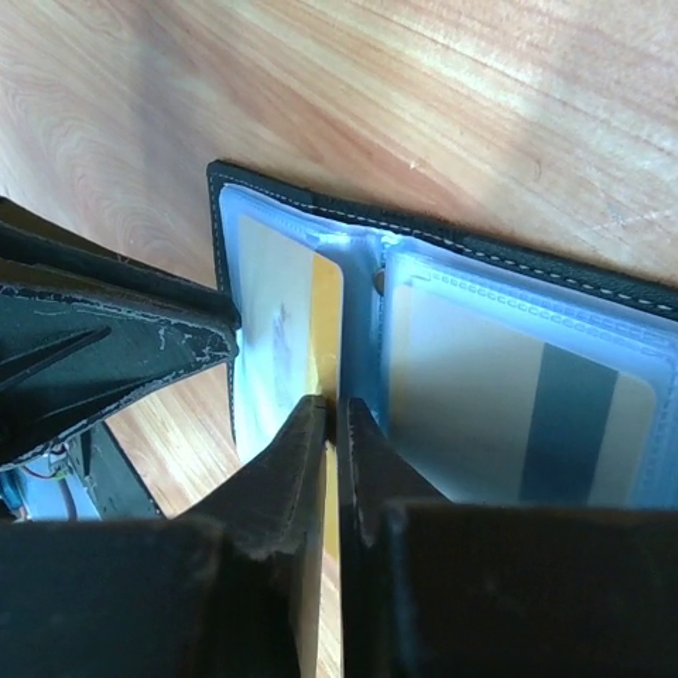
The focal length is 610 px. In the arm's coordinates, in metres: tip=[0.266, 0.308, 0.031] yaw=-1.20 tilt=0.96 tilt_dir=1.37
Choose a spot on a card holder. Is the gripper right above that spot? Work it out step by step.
Card holder: pixel (562, 382)
Going straight down, the gripper lands at: (363, 384)
Gap right in the picture ≈ 0.059 m
Gap up in the picture ≈ 0.027 m
Picture right, in the arm's axes = (cos(yaw), sin(yaw)) = (cos(-1.20), sin(-1.20)) = (0.362, -0.932)
Picture up, in the arm's axes = (-sin(yaw), cos(yaw)) = (0.932, 0.362)
Move = gap right * picture right + gap up * picture up = 0.059 * (0.362, -0.932) + 0.027 * (0.932, 0.362) = (0.047, -0.045) m
Goal = tip + move = (0.266, 0.308) + (0.047, -0.045) = (0.313, 0.263) m
Distance to move = sqrt(0.047^2 + (-0.045)^2) = 0.065 m
Lined up (within 0.02 m)? 0.065 >= 0.02, so no
